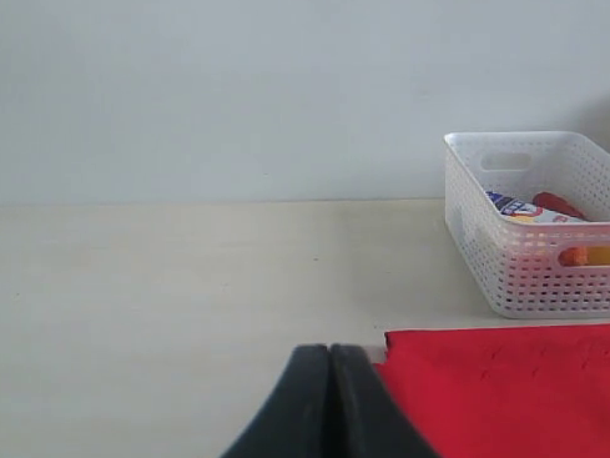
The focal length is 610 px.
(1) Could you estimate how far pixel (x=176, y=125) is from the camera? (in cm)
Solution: 63.8 cm
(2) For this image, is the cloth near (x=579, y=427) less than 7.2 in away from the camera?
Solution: nope
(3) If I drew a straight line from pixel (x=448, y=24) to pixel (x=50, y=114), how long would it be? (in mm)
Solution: 405 mm
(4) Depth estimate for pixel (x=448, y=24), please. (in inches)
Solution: 23.3 in
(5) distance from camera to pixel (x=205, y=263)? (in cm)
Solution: 56.1 cm
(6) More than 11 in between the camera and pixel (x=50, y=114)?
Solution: yep
